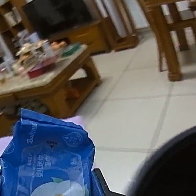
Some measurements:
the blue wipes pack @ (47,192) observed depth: 0.10 m
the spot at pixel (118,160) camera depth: 1.43 m
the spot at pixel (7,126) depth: 1.23 m
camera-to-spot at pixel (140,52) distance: 3.00 m
